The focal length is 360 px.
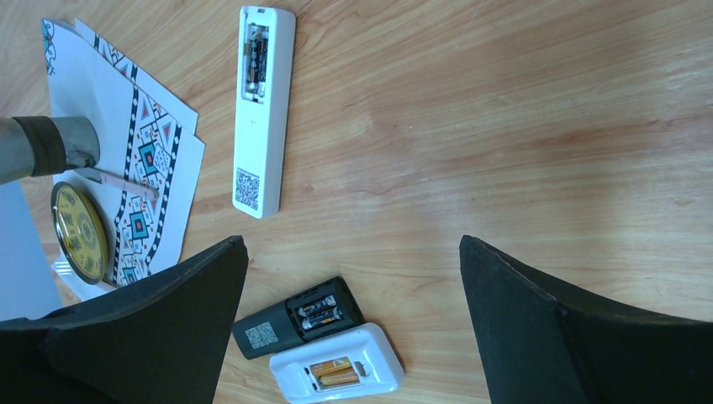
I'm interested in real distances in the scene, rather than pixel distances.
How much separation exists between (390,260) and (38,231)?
2.437ft

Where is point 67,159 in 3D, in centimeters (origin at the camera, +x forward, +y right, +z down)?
(42.2, -33.7, -4.8)

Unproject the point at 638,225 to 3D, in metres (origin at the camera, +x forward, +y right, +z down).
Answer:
(0.166, 0.133, 0.012)

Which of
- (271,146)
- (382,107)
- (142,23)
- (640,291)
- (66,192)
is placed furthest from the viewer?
(66,192)

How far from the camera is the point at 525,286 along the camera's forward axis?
90 millimetres

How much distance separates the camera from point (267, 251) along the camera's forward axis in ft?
1.033

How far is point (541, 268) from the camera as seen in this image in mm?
194

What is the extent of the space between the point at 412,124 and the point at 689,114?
0.124 m

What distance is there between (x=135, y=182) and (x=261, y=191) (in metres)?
0.234

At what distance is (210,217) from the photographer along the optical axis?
350mm

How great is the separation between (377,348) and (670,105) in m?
0.208

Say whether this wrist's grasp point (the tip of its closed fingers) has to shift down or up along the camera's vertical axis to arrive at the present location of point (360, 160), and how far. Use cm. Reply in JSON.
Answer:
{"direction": "up", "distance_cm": 4.4}

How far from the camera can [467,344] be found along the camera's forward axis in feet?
0.749

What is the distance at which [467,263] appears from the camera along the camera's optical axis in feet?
0.455

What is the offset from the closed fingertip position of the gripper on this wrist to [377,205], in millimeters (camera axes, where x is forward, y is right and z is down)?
(93, 22, -14)

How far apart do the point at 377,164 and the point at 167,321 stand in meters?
0.168

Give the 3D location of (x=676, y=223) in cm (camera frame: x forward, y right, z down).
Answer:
(15.8, 14.3, 1.0)

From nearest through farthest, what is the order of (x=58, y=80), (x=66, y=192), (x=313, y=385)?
1. (x=313, y=385)
2. (x=58, y=80)
3. (x=66, y=192)

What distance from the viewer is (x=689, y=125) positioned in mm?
149

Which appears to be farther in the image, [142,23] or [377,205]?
[142,23]

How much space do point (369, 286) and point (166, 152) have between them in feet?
0.829

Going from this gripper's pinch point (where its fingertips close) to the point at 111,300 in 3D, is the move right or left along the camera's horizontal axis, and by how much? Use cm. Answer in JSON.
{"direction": "left", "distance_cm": 4.9}

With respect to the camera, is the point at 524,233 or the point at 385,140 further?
the point at 385,140

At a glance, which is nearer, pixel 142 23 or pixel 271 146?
pixel 271 146

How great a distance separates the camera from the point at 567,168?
176 millimetres

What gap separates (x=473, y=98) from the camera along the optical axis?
193 mm

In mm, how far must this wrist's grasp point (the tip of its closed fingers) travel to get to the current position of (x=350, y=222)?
108
